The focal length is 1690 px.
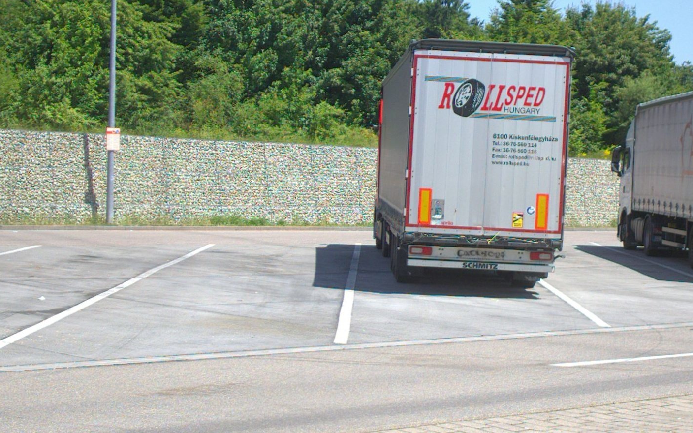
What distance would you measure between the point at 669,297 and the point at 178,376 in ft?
47.0

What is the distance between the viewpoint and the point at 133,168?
49.3 m

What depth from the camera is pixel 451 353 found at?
17885mm

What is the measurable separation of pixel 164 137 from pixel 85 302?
91.0 ft

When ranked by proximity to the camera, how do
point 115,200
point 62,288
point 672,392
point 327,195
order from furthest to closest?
point 327,195 → point 115,200 → point 62,288 → point 672,392

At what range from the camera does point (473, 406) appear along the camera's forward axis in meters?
12.7

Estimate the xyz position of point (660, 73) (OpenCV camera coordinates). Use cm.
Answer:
(1288, -584, 6906)

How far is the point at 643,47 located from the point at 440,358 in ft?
183

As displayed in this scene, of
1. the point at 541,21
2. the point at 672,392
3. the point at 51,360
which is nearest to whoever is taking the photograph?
the point at 672,392

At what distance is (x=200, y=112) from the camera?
2153 inches

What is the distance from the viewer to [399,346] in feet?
62.0

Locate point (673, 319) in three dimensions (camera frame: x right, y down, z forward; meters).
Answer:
(4.66, 1.46, 23.96)

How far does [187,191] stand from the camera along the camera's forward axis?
50.6m

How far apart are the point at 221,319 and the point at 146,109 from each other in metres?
31.9

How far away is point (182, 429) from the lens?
11.1 m

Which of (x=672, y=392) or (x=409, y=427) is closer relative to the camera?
(x=409, y=427)

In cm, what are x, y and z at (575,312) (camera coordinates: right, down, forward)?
(331, 139, 2432)

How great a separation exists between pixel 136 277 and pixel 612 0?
161 feet

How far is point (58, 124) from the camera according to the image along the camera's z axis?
165ft

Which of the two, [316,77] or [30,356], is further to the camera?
[316,77]

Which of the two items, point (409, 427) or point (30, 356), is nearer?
point (409, 427)

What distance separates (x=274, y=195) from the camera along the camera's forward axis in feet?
174

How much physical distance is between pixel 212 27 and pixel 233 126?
3.78m
